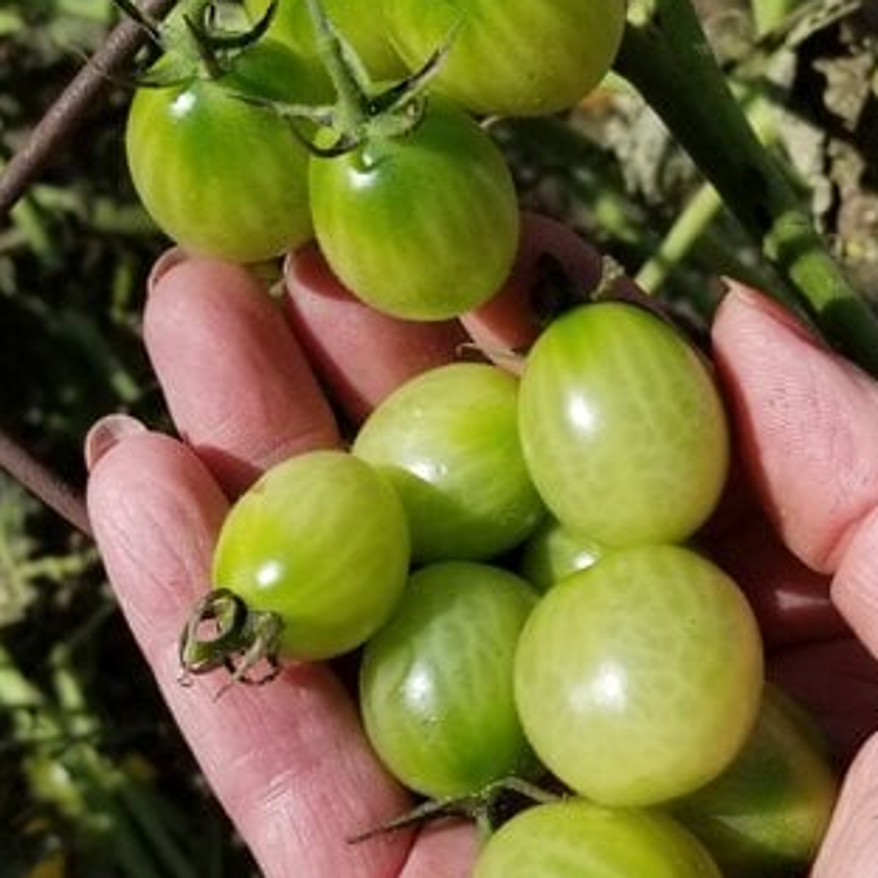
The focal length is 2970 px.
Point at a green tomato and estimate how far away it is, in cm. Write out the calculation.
Pixel: (640, 676)
Edges: (581, 794), (699, 555)
Span in pixels = sqrt((699 - 581)^2 + (794 - 555)^2) = 267 px
Actual span: about 2.9 cm
Depth = focal length * actual span / span in pixels = 2970 * 2.9 / 267 = 32.3 cm
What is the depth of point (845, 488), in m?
0.34
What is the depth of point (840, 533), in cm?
34.5
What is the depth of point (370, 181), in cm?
30.8
